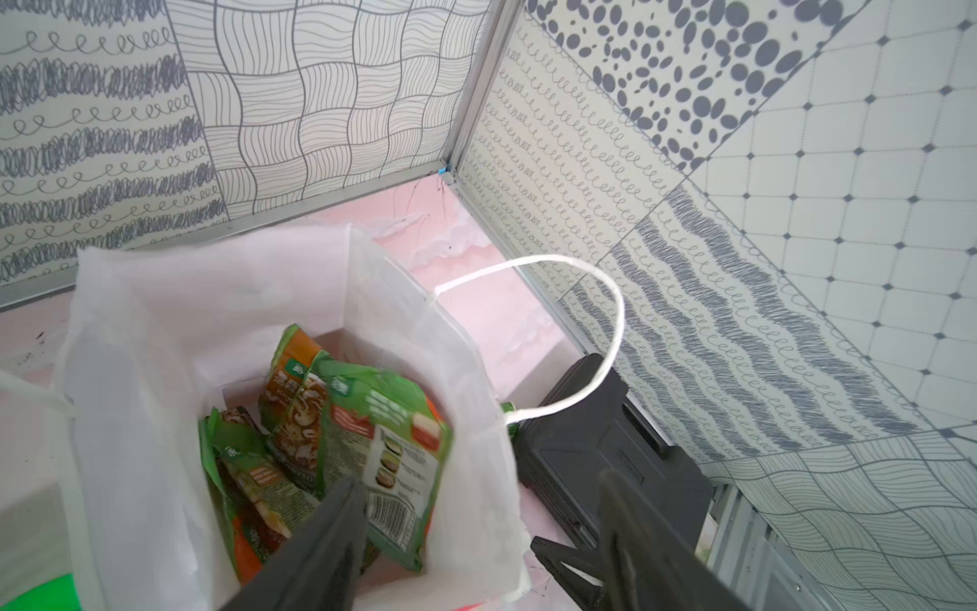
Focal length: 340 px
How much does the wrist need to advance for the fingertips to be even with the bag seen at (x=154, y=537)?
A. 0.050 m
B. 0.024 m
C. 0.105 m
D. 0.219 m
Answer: B.
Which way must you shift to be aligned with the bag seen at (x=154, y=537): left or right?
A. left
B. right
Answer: A.
